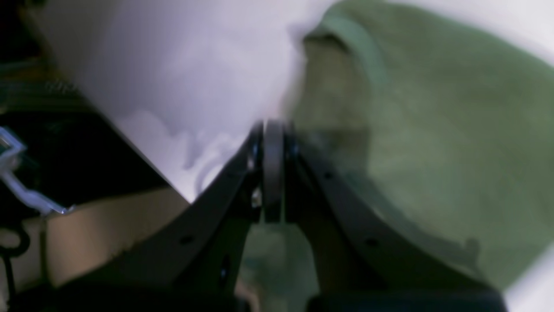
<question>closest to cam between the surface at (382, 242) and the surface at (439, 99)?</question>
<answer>The surface at (382, 242)</answer>
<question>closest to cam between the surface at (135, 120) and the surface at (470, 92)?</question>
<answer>The surface at (470, 92)</answer>
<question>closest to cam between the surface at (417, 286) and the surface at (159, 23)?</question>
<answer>The surface at (417, 286)</answer>
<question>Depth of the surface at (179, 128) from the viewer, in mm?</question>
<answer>286 mm</answer>
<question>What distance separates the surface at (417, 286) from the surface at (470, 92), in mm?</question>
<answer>140 mm</answer>
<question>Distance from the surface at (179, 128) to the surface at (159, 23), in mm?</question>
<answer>124 mm</answer>
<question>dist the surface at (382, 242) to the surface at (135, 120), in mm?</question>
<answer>353 mm</answer>
